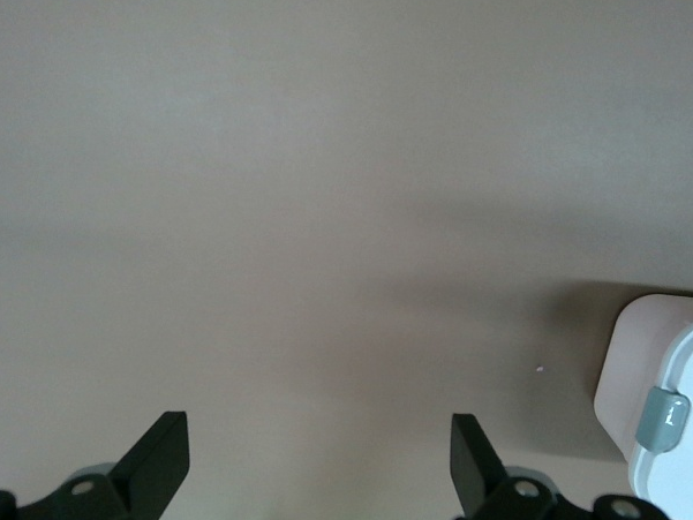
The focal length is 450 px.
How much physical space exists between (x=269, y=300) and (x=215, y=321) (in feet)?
0.257

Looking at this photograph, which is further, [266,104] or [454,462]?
[266,104]

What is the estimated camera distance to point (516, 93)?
515 mm

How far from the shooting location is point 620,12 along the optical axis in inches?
19.44

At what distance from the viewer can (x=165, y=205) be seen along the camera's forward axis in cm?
55.3

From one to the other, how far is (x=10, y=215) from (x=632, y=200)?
771 millimetres

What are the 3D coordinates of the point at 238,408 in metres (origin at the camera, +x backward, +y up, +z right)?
(-0.614, -0.206, -0.150)

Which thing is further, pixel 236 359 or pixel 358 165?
pixel 236 359

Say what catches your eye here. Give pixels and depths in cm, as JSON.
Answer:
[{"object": "box", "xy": [669, 473], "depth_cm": 44.8}]

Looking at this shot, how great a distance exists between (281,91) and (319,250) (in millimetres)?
193

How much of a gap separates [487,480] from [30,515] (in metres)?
0.110

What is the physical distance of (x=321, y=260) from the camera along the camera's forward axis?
564mm

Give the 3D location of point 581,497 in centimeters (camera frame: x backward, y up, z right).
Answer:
(-63.5, -34.4, 34.1)

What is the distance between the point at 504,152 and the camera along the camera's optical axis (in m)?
0.530

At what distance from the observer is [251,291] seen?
575 mm

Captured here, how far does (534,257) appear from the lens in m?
0.558

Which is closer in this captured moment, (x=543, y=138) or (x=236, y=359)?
(x=543, y=138)

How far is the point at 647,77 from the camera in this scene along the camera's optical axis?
50.8cm
